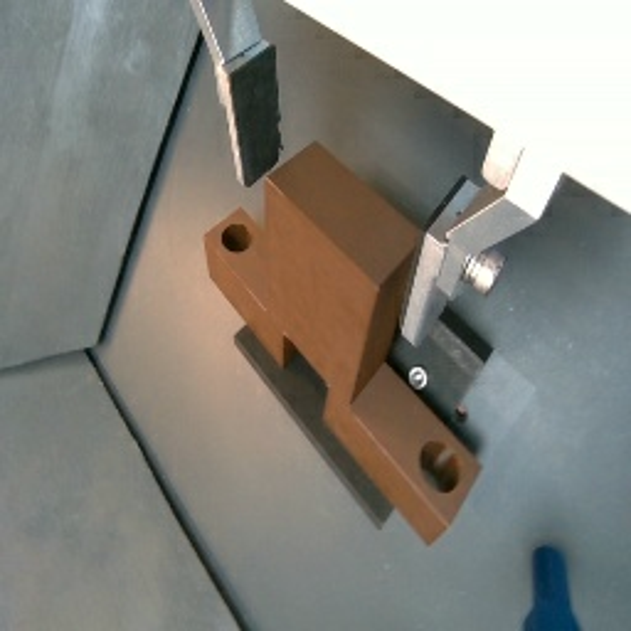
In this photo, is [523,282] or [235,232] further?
[235,232]

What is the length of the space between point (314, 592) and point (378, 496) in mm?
98

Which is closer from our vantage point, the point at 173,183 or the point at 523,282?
the point at 523,282

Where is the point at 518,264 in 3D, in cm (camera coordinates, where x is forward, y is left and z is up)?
(19.5, -10.7, 1.9)

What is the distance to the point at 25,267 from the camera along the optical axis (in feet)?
1.083

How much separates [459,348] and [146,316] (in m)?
0.272

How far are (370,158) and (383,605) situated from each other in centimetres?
20.6

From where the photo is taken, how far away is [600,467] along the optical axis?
181mm

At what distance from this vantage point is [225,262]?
22.8 centimetres

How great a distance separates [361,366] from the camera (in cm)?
17.0

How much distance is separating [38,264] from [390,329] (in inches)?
12.40

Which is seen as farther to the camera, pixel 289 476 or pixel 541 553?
pixel 289 476

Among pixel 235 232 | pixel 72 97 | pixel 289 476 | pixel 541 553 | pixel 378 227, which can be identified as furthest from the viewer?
pixel 72 97

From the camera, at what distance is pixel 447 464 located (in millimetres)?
191

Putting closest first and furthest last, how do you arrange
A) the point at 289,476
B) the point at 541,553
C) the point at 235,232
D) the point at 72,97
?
the point at 541,553
the point at 235,232
the point at 289,476
the point at 72,97

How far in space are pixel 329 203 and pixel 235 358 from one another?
0.162 meters

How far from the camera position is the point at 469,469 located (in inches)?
7.09

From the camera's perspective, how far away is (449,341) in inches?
6.55

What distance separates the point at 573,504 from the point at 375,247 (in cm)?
14.4

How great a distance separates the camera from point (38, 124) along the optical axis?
0.295 meters

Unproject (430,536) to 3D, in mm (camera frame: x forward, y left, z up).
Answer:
(184, -58, -80)

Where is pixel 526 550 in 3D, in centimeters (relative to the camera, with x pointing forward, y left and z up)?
(19.7, -11.3, -9.2)

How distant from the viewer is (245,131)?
148 mm
